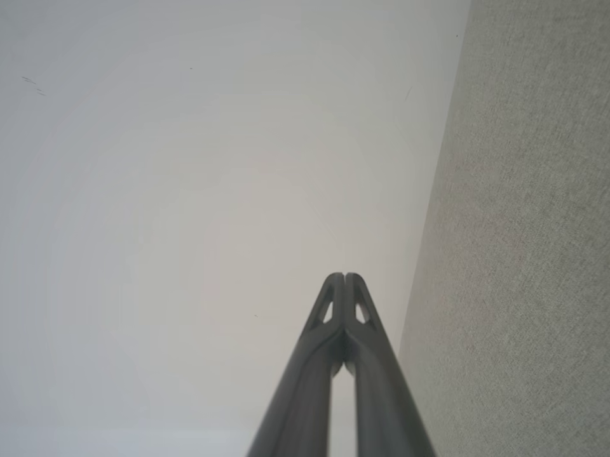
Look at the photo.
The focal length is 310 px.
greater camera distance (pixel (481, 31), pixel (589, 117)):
Pixel (481, 31)
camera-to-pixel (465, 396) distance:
276 millimetres
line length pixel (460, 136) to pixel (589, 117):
161 millimetres
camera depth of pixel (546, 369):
165 millimetres
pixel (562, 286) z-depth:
153 millimetres
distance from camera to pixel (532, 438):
178 millimetres
